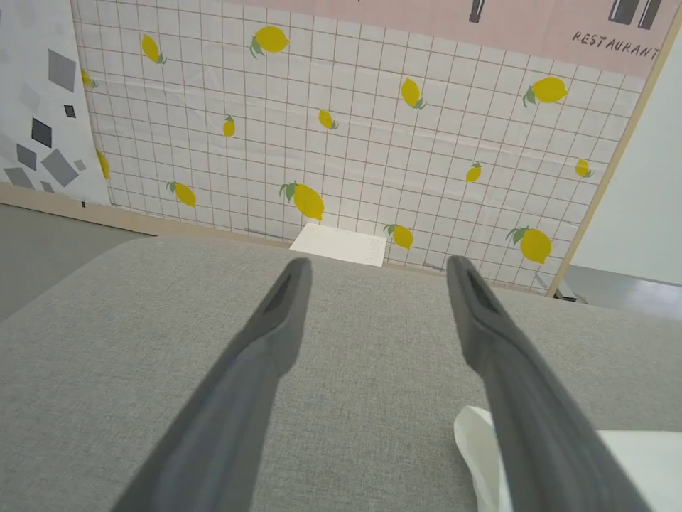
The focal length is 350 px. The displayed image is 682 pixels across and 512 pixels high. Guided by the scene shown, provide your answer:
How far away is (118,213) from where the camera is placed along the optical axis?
3.477ft

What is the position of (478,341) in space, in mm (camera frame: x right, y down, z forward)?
(36, 22, 89)

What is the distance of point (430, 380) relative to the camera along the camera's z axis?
26.4 centimetres

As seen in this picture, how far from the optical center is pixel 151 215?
1039 mm

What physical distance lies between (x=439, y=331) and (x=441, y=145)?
584mm

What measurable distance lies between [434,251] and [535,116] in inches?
15.61

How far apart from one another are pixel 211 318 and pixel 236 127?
675mm

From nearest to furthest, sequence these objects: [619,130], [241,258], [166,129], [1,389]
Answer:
1. [1,389]
2. [241,258]
3. [619,130]
4. [166,129]

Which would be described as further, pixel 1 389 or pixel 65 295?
pixel 65 295

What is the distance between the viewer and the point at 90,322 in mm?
288

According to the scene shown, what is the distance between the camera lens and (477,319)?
90 millimetres

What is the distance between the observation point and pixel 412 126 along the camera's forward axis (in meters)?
0.774

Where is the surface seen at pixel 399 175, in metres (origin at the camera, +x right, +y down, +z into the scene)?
(0.142, -0.197, 0.835)

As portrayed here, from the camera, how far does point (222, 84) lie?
0.805 metres

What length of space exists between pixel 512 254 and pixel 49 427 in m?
0.920

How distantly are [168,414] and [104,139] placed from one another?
0.970m

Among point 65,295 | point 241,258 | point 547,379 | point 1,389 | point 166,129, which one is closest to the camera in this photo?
point 547,379

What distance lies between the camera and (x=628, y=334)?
0.338m

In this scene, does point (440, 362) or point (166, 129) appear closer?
point (440, 362)

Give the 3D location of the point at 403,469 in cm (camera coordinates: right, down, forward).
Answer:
(3.7, 12.6, 20.5)

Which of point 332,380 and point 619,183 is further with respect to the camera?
point 619,183

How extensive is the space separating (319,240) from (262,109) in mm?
337

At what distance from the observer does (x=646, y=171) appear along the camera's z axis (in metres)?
0.877
